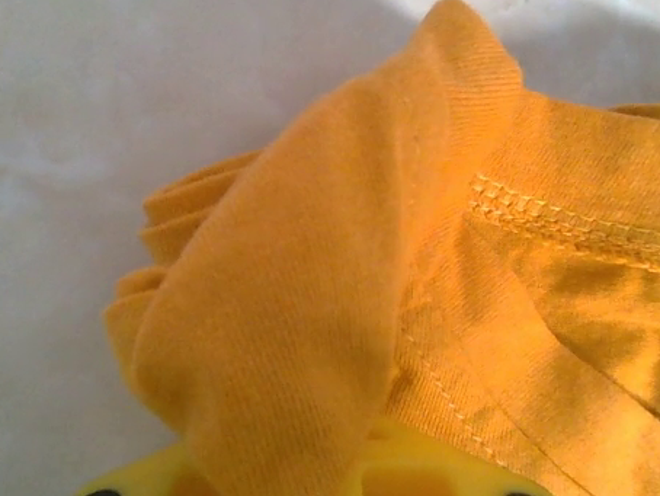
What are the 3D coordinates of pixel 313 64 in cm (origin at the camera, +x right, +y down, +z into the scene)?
(-0.3, -3.3, 10.1)

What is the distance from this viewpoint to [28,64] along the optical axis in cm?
8.3

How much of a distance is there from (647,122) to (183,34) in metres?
0.092

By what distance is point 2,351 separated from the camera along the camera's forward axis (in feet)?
0.280

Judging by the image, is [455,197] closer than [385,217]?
No

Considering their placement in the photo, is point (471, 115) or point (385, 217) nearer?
point (385, 217)

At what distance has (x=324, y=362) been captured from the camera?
0.207 ft

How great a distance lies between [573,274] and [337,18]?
71 mm

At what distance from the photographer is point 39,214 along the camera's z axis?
86 mm

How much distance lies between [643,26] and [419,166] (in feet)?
0.288

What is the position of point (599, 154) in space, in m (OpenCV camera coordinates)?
(0.054, -0.019, 0.115)

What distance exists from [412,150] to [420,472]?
0.139 feet

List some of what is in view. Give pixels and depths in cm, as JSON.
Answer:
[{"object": "stitched hem", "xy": [622, 242], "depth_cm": 12.0}]

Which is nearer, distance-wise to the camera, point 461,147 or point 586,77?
point 461,147

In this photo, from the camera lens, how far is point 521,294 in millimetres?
117

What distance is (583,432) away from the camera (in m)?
0.128

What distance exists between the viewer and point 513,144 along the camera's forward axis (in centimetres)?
11.3

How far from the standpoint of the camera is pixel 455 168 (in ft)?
0.334
